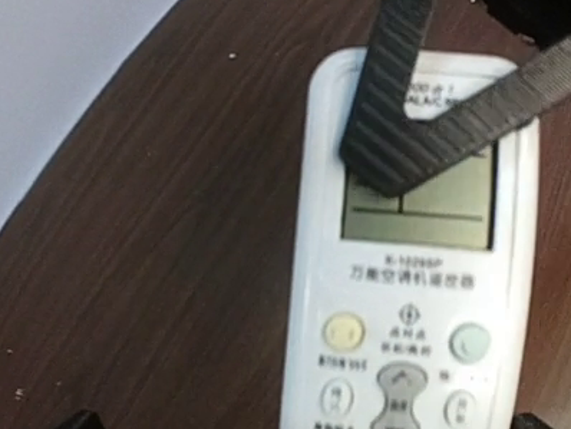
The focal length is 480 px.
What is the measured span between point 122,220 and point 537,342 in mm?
373

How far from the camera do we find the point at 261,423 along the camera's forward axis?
31.9 centimetres

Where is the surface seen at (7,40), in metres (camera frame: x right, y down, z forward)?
(-0.316, -0.193, 0.461)

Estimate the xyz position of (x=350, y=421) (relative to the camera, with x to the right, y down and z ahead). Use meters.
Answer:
(0.013, 0.042, 0.091)

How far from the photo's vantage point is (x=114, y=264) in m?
0.428

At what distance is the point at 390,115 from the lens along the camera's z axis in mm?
87

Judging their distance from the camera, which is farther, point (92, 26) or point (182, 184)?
point (92, 26)

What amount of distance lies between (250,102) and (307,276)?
1.273 feet

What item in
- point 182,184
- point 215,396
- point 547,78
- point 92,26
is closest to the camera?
point 547,78

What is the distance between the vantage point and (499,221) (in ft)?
0.284

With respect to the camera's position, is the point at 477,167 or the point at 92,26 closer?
the point at 477,167

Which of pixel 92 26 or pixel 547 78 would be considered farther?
pixel 92 26

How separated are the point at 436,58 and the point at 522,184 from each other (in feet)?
0.098

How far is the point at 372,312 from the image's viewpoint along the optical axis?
0.300 feet

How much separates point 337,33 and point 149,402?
38.7cm

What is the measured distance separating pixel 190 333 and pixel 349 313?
301 millimetres

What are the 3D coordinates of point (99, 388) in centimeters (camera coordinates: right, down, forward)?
(-15.9, 14.9, 37.5)

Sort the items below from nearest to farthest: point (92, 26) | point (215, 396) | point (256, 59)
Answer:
point (215, 396) → point (256, 59) → point (92, 26)

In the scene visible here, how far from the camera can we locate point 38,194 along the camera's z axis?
20.42 inches

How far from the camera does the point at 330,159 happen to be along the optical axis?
0.094m

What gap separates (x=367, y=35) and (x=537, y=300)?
0.983 feet

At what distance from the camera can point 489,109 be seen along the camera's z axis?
0.081 metres

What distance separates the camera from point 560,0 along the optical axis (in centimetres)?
10.1
